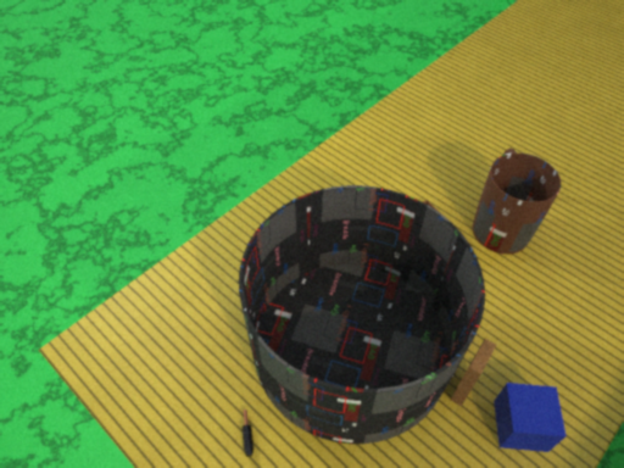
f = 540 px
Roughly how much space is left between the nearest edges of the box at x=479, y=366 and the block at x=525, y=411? About 2.6 centimetres
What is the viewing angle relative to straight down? About 38°
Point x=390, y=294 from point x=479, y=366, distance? About 16.9 centimetres
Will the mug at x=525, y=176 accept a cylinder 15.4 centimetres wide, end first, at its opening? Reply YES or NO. NO
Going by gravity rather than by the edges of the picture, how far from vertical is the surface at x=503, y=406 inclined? About 1°
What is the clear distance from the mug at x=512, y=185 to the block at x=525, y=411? About 19.9 centimetres
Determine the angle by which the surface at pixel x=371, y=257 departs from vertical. About 1°
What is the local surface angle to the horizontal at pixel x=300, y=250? About 89°
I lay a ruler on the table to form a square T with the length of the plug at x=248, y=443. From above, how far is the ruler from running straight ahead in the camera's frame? About 80°
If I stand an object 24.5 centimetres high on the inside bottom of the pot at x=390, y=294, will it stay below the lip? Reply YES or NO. NO
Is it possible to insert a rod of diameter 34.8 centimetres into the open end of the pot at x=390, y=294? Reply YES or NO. NO
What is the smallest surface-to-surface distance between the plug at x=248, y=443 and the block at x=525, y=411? About 25.2 centimetres
